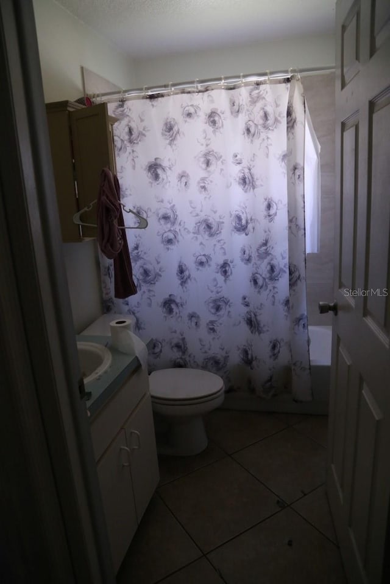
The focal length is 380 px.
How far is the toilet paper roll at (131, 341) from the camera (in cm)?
160.6
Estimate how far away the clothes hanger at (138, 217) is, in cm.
173.6
